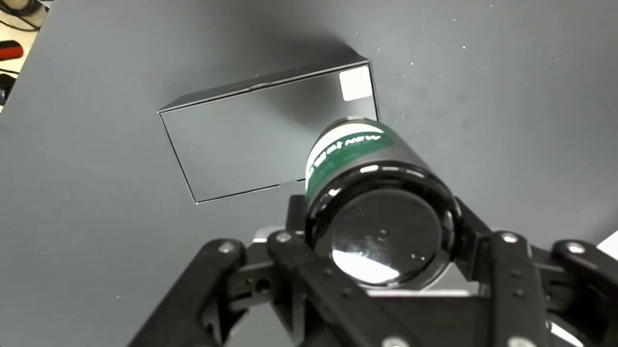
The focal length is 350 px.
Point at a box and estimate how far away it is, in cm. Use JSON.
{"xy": [256, 137], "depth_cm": 33.6}
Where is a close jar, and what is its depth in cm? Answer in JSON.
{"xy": [381, 207], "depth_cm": 13.7}
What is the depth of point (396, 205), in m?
0.137
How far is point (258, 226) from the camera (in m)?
0.464
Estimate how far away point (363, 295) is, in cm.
8.7
